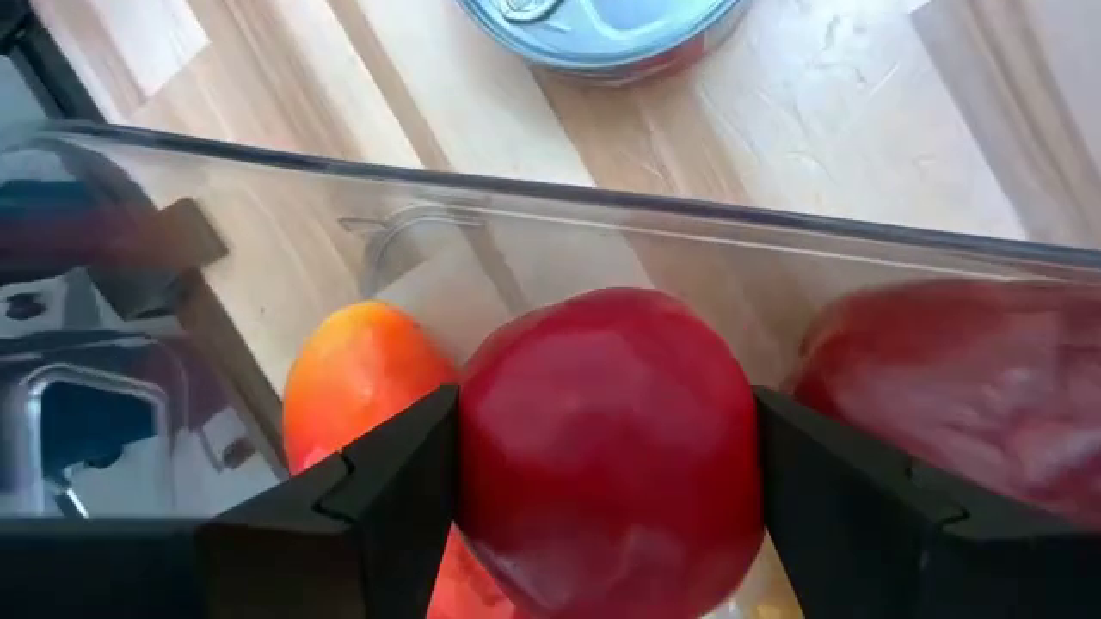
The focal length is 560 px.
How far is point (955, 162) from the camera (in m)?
0.144
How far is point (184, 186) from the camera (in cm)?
19.8
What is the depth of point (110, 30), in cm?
19.3
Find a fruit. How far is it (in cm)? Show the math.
Location: (609, 475)
Opposite edges: (461, 453), (756, 453)
Size in the image = 756 - 461 = 295 px
Real size ~ 4.9 cm
Depth = focal length * real size / size in the image = 560 * 4.9 / 295 = 9.3 cm
